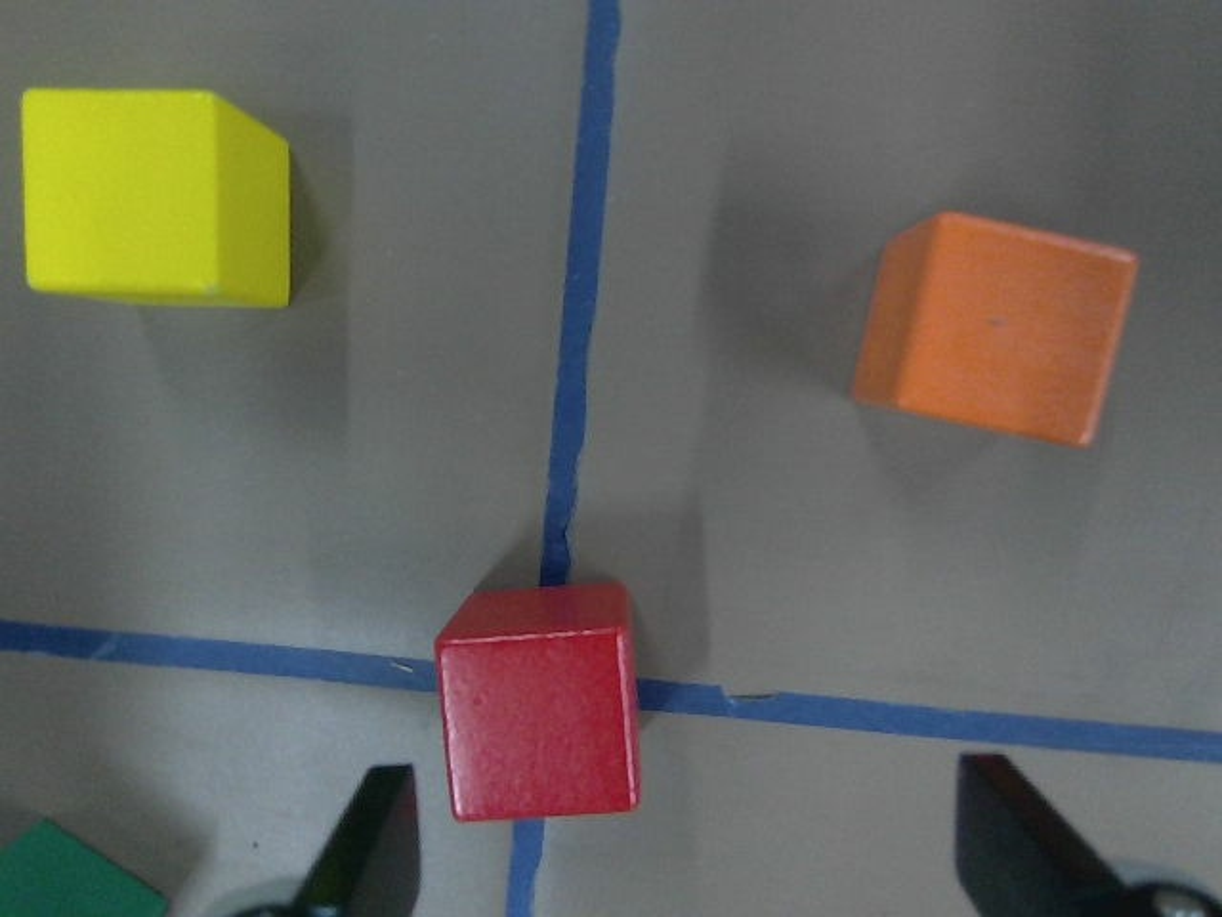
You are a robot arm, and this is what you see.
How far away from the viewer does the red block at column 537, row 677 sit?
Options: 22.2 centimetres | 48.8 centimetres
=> 22.2 centimetres
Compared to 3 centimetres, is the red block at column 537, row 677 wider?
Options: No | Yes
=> Yes
